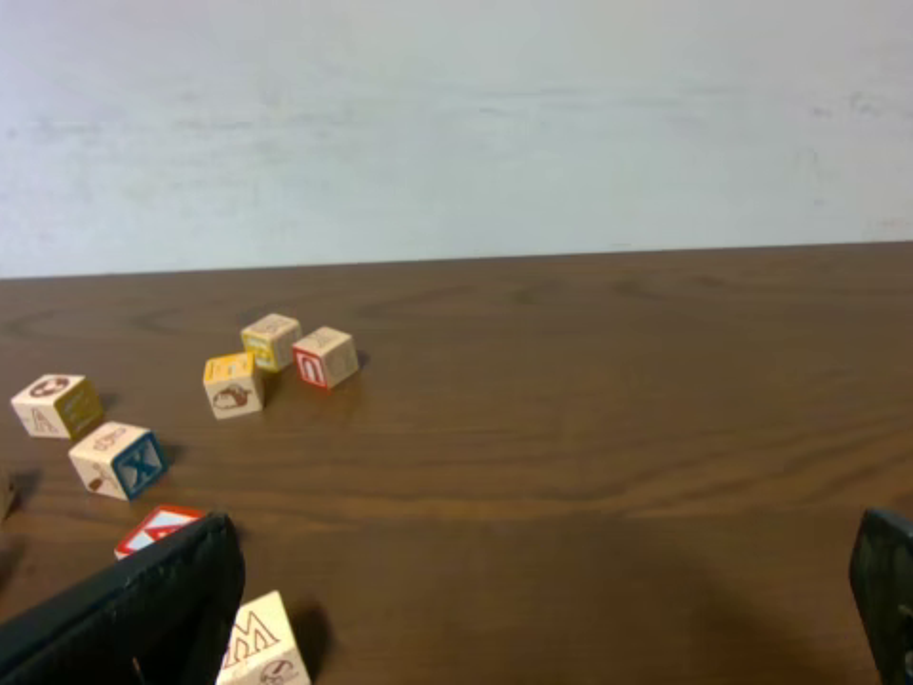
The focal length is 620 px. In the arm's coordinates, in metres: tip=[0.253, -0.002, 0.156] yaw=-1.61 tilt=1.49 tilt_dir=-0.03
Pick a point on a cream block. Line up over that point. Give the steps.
Cream block: pixel (265, 644)
Where the gripper would land: below the image
Gap right in the image ≈ -0.112 m
Gap up in the image ≈ 0.083 m
Image right, in the arm's axes = (cos(yaw), sin(yaw)) = (cos(-1.61), sin(-1.61)) = (-0.039, -0.999)
Image up, in the arm's axes = (-sin(yaw), cos(yaw)) = (0.999, -0.039)
Move = gap right * image right + gap up * image up = -0.112 * (-0.039, -0.999) + 0.083 * (0.999, -0.039) = (0.087, 0.109) m
Target = tip + move = (0.253, -0.002) + (0.087, 0.109) = (0.340, 0.107) m
Distance to move = sqrt(0.087^2 + 0.109^2) = 0.139 m
Lined up already (within 0.02 m)? 0.139 >= 0.02, so no
